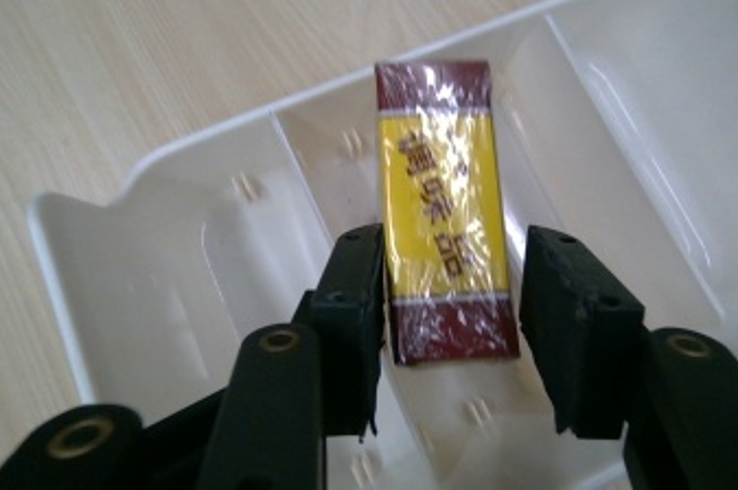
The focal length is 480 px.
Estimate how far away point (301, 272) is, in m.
0.20
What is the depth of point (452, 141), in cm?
9.5
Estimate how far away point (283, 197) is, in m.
0.21
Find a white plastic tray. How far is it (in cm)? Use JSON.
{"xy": [682, 90], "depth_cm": 20.2}
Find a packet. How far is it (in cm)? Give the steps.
Position in the image: (450, 311)
Opposite edges: (435, 62), (455, 357)
Span in the image = √((455 − 435)² + (357 − 62)²) = 296 px
True span ≈ 5.8 cm
Depth = focal length × true span ÷ span in the image = 480 × 5.8 ÷ 296 = 9.4 cm
